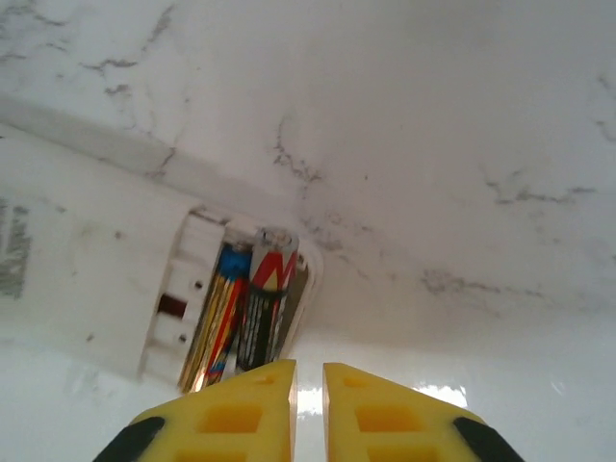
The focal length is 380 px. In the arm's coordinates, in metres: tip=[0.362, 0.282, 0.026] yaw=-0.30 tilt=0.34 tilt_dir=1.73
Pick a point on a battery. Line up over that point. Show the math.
Battery: at (274, 250)
Where the gripper would land: (318, 353)
Error right in the picture ≈ -0.008 m
Error up in the picture ≈ 0.033 m
Picture right, in the arm's axes = (cos(yaw), sin(yaw)) = (cos(-0.30), sin(-0.30)) = (0.955, -0.296)
Picture up, in the arm's axes = (-sin(yaw), cos(yaw)) = (0.296, 0.955)
Move = error right × picture right + error up × picture up = -0.008 × (0.955, -0.296) + 0.033 × (0.296, 0.955) = (0.002, 0.034) m
New position = tip + move = (0.362, 0.282) + (0.002, 0.034) = (0.364, 0.316) m
Length of the move = √(0.002² + 0.034²) = 0.034 m
Already lined up (within 0.02 m)? 0.034 ≥ 0.02, so no
